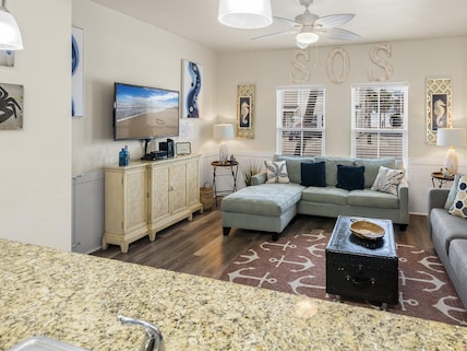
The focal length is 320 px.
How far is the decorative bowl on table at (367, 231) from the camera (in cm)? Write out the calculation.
Opposite edges: (350, 225), (385, 234)
Real span ≈ 31.3 cm
Span in the image = sqrt((385 - 350)^2 + (234 - 225)^2) = 36 px
Distance = focal length * real span / span in the image = 320 * 31.3 / 36 = 278.2 cm
